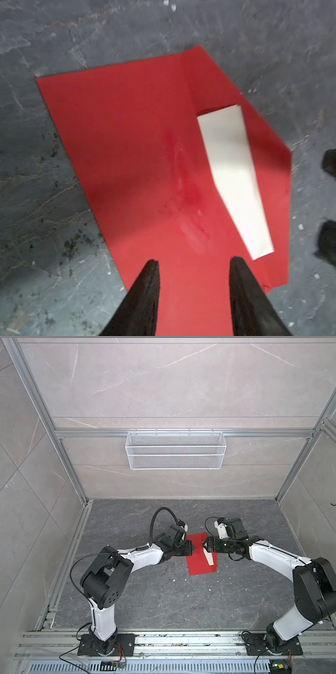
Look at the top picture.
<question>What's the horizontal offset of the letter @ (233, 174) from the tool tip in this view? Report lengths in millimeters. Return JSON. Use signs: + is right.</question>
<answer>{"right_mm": 37}</answer>
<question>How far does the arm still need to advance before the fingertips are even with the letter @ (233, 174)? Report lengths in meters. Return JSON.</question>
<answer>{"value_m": 0.099}</answer>
